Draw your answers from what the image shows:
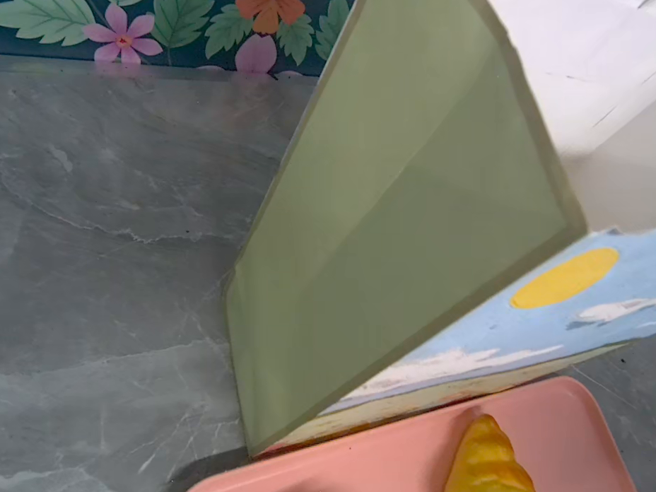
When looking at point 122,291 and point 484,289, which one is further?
point 122,291

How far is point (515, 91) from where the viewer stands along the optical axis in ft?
0.352

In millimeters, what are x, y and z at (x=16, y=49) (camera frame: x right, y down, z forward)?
(-252, -148, 389)

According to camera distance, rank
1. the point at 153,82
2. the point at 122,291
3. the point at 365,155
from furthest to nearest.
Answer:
the point at 153,82, the point at 122,291, the point at 365,155

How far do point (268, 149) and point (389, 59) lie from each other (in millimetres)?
293

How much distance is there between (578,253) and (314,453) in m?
0.256

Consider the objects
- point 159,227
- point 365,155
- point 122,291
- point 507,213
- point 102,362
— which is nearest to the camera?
point 507,213

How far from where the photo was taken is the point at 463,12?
0.397ft

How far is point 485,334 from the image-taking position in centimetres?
14.8

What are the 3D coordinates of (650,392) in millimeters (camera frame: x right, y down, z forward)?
(333, 142, 483)

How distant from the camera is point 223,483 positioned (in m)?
0.287

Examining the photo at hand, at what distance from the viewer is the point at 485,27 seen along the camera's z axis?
0.115m

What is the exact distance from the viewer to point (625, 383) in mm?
474

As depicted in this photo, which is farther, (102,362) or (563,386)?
(563,386)

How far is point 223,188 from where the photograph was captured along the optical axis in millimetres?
393

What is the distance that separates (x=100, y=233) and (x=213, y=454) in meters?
0.162

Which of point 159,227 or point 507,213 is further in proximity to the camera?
point 159,227

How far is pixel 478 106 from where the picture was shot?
0.383ft

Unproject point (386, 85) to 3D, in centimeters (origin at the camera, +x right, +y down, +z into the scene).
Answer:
(1.8, -4.7, 15.1)

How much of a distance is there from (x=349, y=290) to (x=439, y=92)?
0.247 ft

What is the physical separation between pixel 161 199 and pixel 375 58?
25.6 cm

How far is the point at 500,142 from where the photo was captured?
11.1 centimetres

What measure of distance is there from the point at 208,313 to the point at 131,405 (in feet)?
0.246
